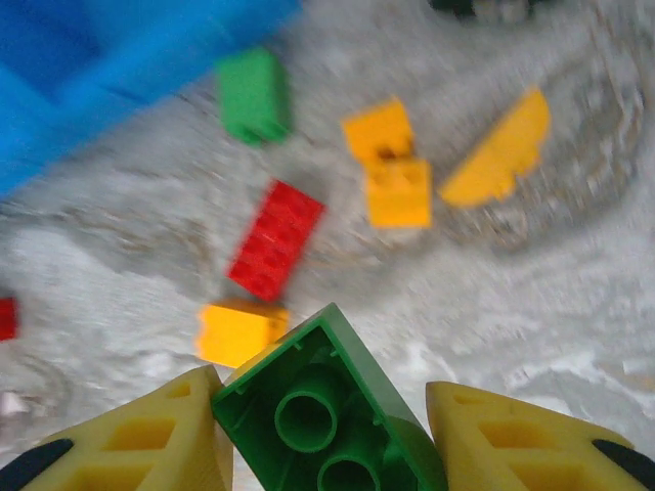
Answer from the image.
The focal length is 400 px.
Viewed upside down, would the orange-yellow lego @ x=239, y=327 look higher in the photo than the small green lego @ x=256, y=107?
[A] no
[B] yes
B
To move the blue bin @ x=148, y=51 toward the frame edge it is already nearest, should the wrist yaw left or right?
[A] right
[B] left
A
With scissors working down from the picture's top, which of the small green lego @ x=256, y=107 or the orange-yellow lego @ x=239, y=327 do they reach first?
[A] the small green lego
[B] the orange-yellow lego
A
